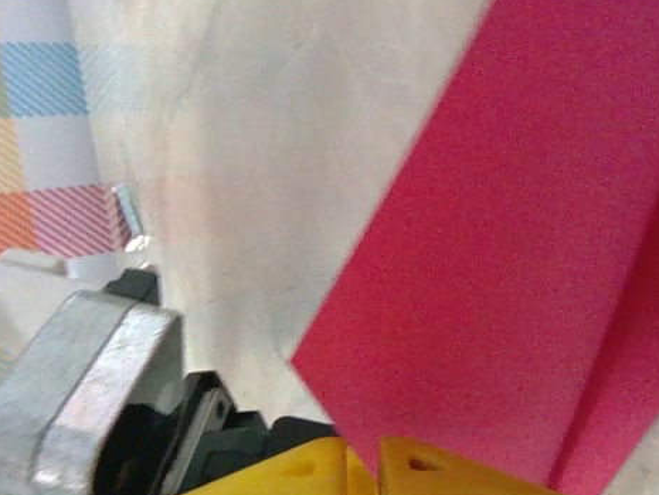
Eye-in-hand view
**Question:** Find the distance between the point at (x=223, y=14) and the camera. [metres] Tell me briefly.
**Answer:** The distance from the camera to the point at (x=223, y=14) is 0.257 m.

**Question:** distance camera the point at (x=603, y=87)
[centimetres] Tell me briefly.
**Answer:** The distance between the lens and the point at (x=603, y=87) is 9.8 cm.

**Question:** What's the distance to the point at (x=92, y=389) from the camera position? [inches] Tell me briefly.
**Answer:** The point at (x=92, y=389) lies at roughly 3.9 in from the camera.

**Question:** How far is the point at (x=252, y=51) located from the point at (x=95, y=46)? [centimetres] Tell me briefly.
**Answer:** The estimated distance from the point at (x=95, y=46) to the point at (x=252, y=51) is 36.9 cm.

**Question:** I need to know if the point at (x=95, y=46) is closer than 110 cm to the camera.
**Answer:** yep

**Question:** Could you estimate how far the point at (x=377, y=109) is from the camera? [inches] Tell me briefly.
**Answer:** The point at (x=377, y=109) sits 6.5 in from the camera.

